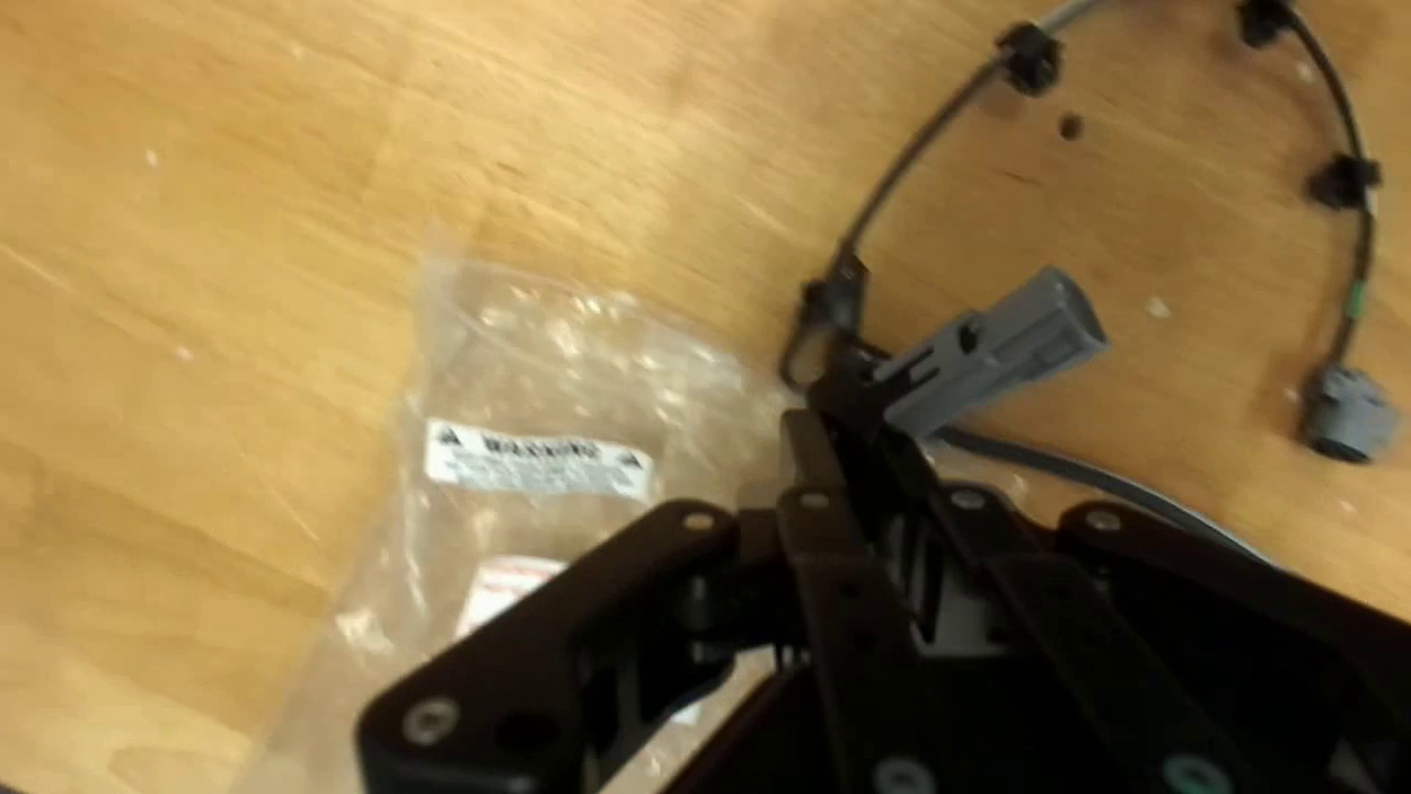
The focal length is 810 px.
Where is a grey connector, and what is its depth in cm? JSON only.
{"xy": [1349, 420], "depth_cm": 31.8}
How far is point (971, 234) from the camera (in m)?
0.322
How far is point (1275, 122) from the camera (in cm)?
30.9
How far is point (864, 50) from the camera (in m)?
0.315
